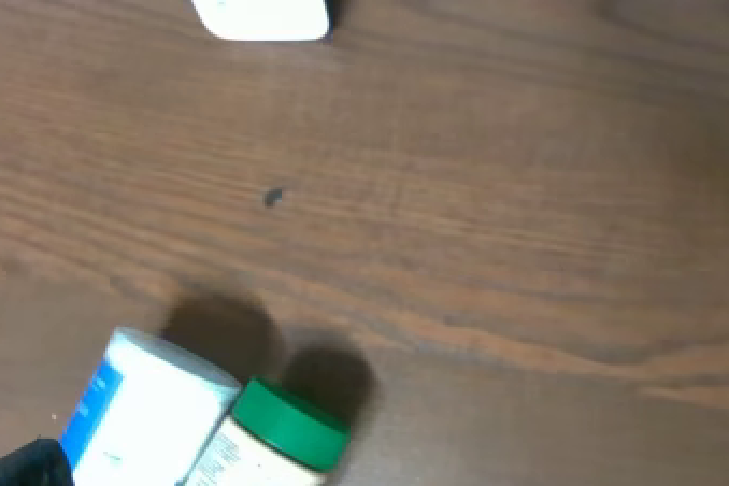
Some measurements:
From where the picture was taken, the green lid at [274, 416] is about 0.38 meters away.
The real width of the green lid at [274, 416] is roughly 0.03 meters.
The true length of the green lid at [274, 416], not its pixel size, is 0.06 meters.
